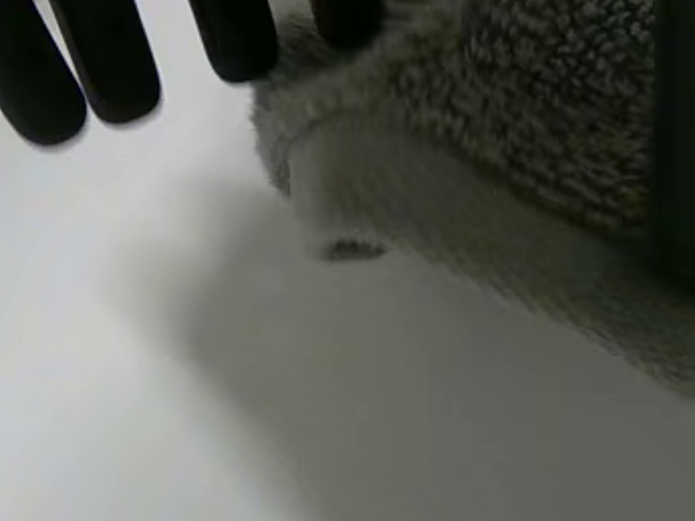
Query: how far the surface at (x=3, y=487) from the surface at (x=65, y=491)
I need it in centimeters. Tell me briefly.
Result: Approximately 2.7 centimetres.
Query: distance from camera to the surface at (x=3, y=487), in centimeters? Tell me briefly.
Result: Depth: 18.8 centimetres.
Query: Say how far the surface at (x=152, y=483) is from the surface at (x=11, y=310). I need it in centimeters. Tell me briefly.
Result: About 11.6 centimetres, straight-line.
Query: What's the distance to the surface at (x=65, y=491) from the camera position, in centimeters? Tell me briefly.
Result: Roughly 17.3 centimetres.
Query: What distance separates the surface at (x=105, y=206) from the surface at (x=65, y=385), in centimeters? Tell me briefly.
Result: Around 7.4 centimetres, point to point.
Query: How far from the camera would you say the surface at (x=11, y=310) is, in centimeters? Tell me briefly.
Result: 24.7 centimetres, roughly.
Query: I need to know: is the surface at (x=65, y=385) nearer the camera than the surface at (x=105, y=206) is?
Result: yes
